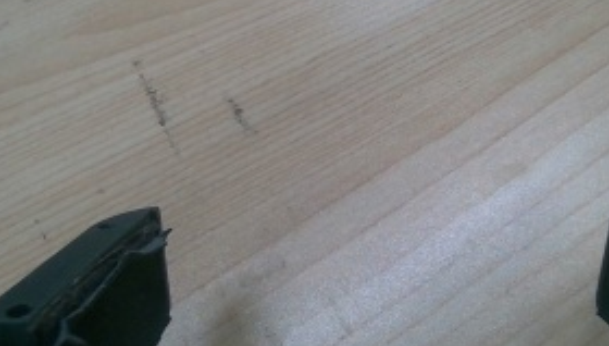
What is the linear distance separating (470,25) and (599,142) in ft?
0.174

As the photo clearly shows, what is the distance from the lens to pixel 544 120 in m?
0.129

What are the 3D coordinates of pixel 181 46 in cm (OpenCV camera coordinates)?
(-4.0, -4.1, 16.0)

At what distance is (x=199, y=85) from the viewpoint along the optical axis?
5.97 inches

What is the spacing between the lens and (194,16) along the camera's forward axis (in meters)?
0.166

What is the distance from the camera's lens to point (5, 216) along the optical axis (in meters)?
0.139

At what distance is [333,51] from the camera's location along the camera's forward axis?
151 mm

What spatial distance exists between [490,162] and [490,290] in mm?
35

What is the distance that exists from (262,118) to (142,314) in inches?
2.93

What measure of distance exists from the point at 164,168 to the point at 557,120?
0.112m

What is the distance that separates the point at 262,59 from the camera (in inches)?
6.02

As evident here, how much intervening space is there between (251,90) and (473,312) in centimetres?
9.0

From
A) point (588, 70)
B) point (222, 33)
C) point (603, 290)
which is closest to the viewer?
point (603, 290)

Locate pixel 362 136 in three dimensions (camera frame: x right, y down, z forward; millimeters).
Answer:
(17, -10, 135)

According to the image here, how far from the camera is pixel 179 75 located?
15.5 cm

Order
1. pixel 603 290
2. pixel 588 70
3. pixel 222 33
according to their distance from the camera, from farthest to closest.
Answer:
pixel 222 33 > pixel 588 70 > pixel 603 290

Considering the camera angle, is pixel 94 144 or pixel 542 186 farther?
pixel 94 144

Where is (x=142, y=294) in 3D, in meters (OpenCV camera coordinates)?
(-0.028, 0.021, 0.082)

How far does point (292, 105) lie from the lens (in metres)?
0.143

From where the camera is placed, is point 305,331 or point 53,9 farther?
point 53,9

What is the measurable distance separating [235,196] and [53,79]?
80mm

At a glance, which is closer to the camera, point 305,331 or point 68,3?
point 305,331

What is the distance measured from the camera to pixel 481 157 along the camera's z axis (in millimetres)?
126
